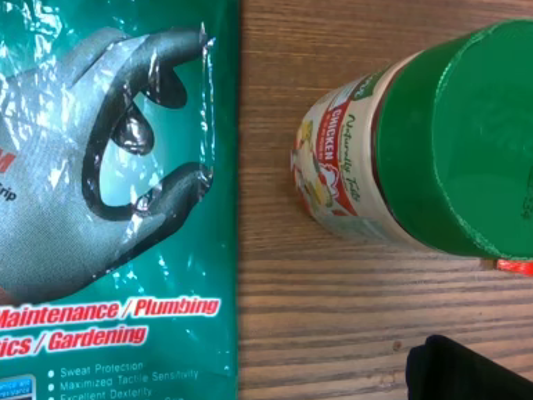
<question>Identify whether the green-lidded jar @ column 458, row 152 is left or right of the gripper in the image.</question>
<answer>right</answer>
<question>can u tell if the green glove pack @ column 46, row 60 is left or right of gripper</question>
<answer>left</answer>
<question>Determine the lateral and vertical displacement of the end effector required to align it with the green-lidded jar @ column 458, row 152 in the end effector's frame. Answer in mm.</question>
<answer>67 to the right; 32 up</answer>
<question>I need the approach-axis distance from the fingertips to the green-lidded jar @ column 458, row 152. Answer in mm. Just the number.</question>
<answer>39</answer>
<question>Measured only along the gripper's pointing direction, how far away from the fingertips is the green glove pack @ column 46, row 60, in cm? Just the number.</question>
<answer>9.0</answer>
